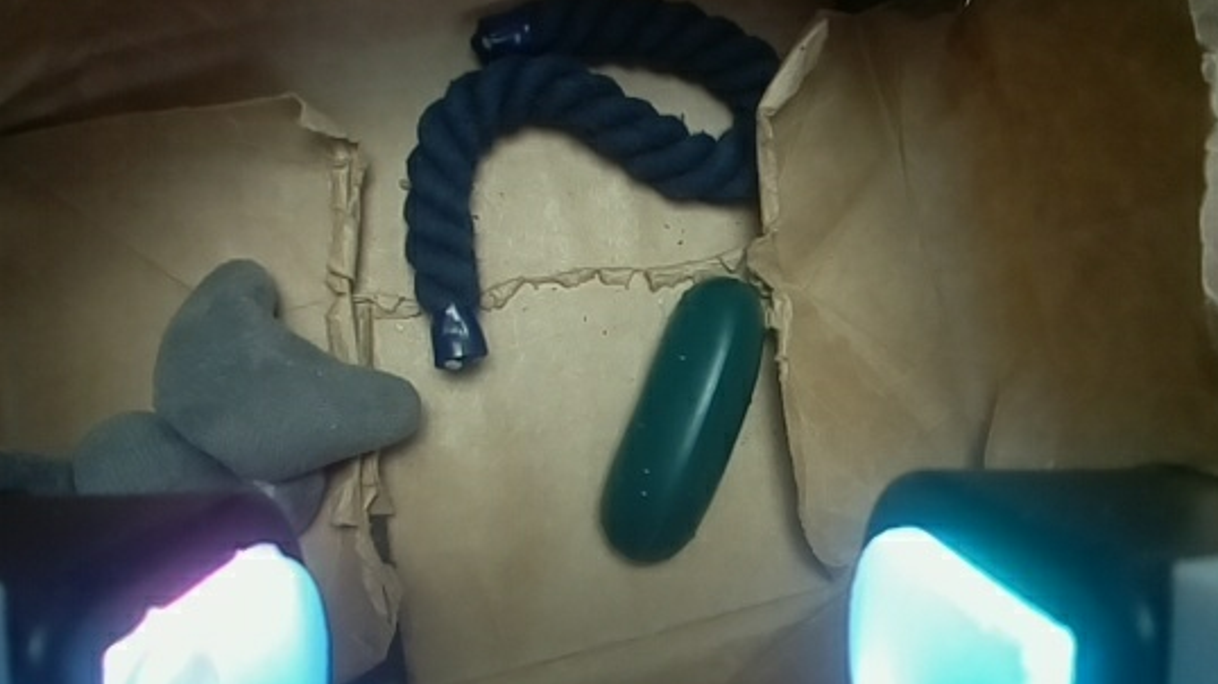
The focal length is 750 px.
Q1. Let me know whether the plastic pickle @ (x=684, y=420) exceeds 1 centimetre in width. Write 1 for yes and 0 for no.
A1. 1

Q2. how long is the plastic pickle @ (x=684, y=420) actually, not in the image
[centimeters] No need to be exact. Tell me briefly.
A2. Roughly 7 centimetres at its longest.

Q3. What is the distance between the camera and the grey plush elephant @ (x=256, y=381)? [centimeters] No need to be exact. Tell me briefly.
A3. 15 centimetres.

